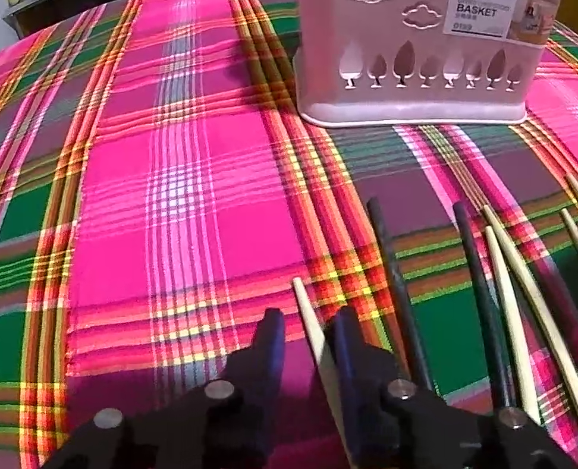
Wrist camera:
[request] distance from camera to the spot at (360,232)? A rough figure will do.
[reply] 15cm
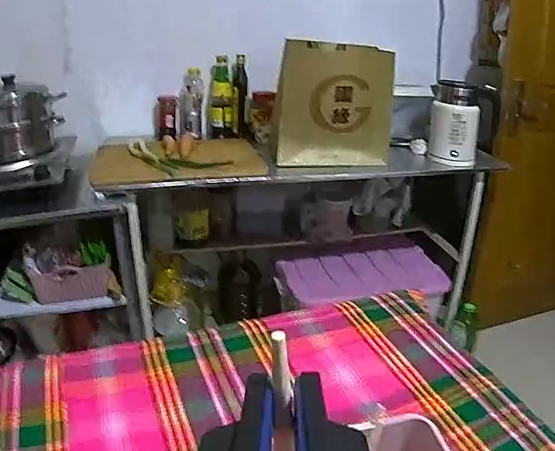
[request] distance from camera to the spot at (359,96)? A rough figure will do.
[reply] 115cm
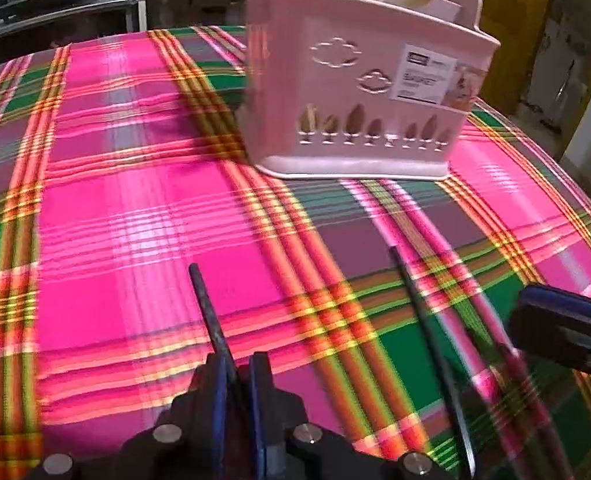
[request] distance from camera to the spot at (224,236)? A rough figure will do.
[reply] 17cm
